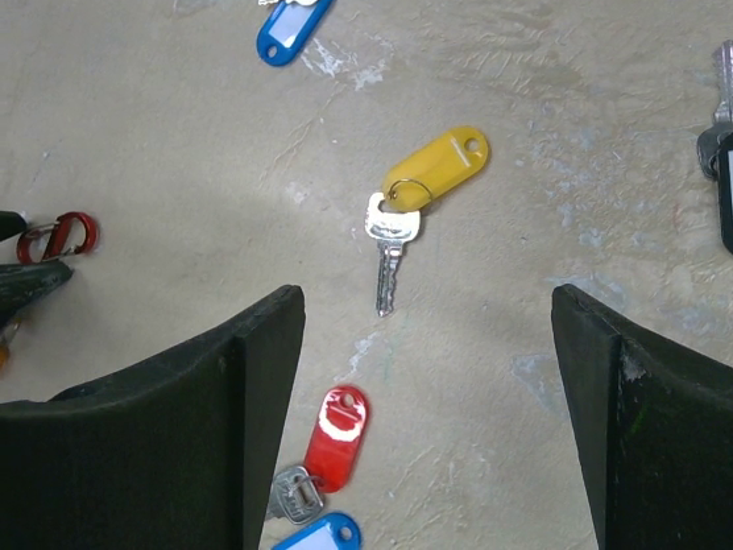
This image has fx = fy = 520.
**Question:** Which has less clearance from the photo's top edge, the yellow-tagged key located at (455,154) or the blue-tagged key located at (306,1)?
**Answer:** The blue-tagged key.

**Question:** If the gripper drifted off the blue-tagged key located at (306,1) and ended up over the yellow-tagged key located at (455,154), which way did it drift, right or left?
**Answer:** Right.

**Question:** Starting at the blue-tagged key located at (306,1) and applying the offset to the yellow-tagged key located at (455,154) twice, on which side of the yellow-tagged key located at (455,154) do you land, left or right?
**Answer:** Right.

**Question:** Reading the picture downward from its upper edge, which comes last, the blue-tagged key located at (306,1) or the yellow-tagged key located at (455,154)?
**Answer:** The yellow-tagged key.

